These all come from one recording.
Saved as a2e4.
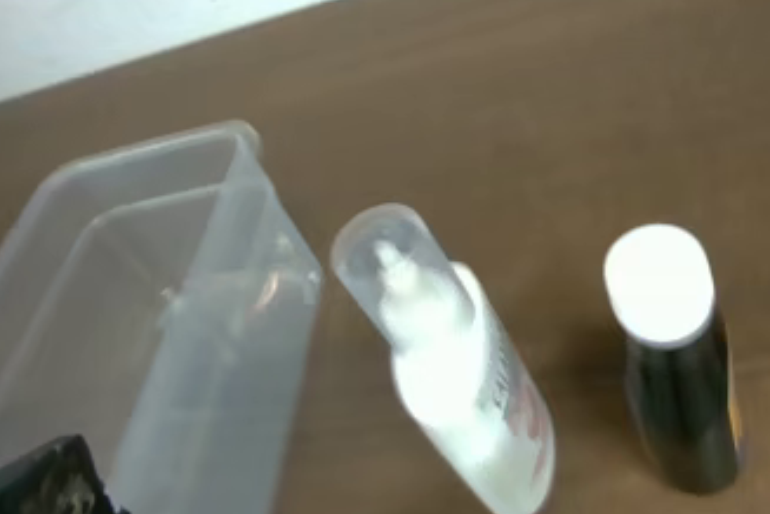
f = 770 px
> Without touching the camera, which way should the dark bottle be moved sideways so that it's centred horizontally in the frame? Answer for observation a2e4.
Left
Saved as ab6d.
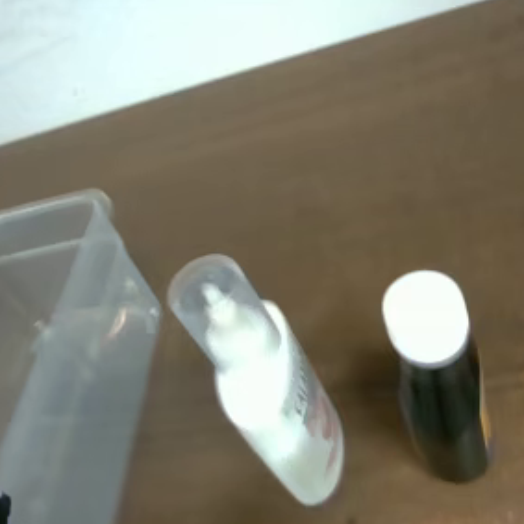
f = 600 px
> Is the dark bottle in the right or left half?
Right
